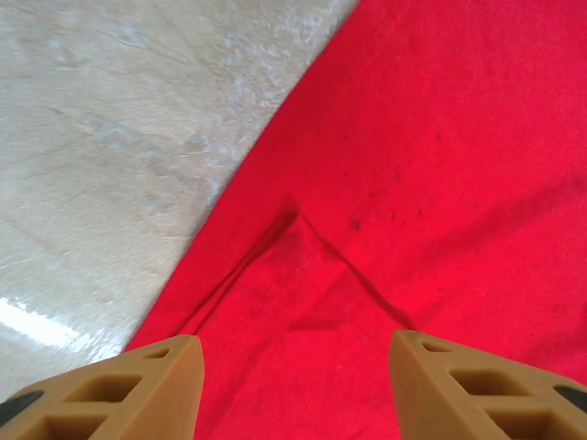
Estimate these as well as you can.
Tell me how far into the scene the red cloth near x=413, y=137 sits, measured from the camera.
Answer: Roughly 170 millimeters.
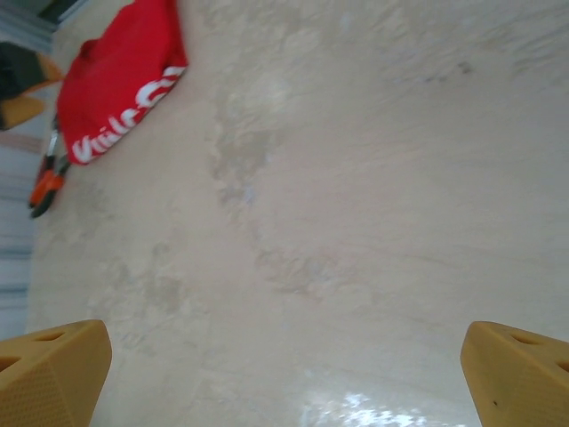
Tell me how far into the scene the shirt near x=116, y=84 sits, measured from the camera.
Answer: Roughly 481 millimeters.
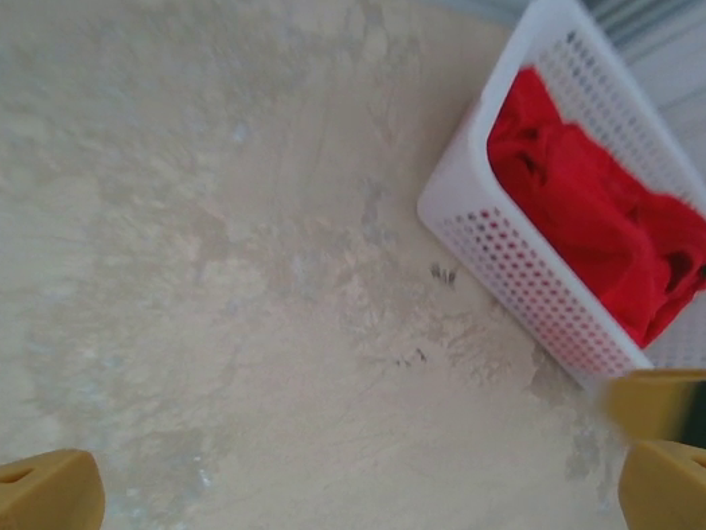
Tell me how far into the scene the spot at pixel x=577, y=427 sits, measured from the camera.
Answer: Roughly 494 millimeters.
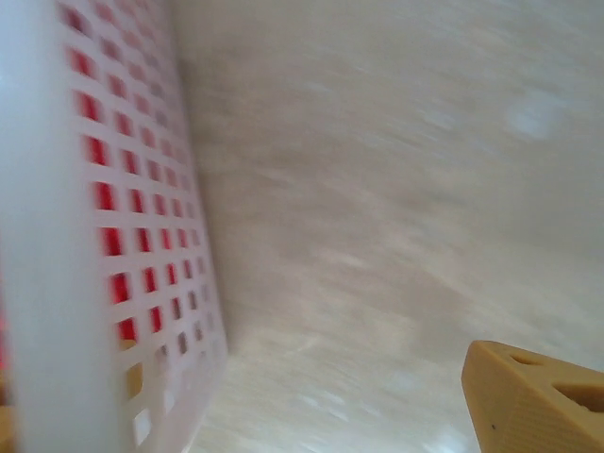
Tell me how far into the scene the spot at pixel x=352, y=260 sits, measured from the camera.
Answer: Roughly 142 millimeters.
